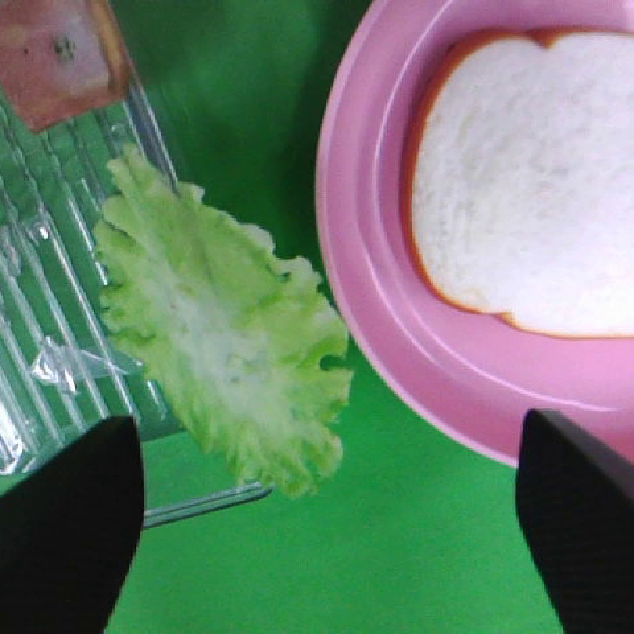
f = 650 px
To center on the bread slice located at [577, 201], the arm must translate right.
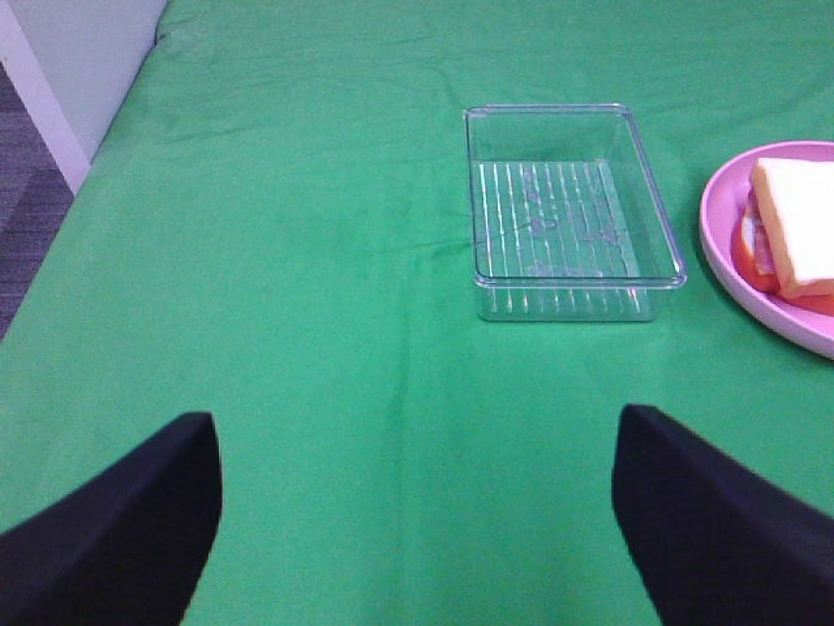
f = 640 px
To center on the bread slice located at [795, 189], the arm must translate right.
